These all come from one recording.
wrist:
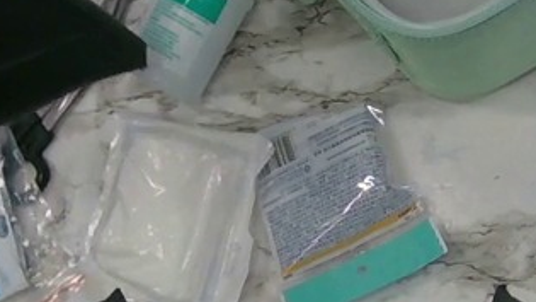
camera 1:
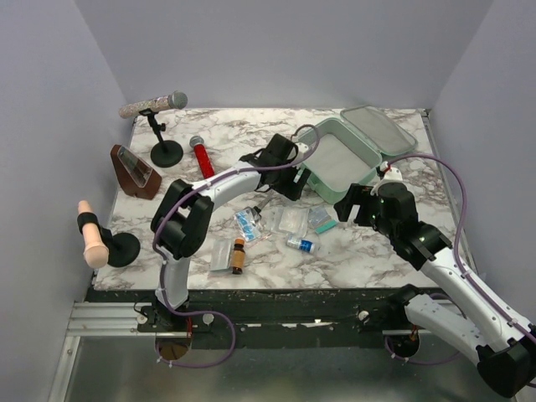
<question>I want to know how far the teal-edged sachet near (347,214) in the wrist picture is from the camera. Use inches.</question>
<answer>12.0 inches</answer>
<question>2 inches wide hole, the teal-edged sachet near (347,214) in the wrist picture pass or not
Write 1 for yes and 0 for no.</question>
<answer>0</answer>
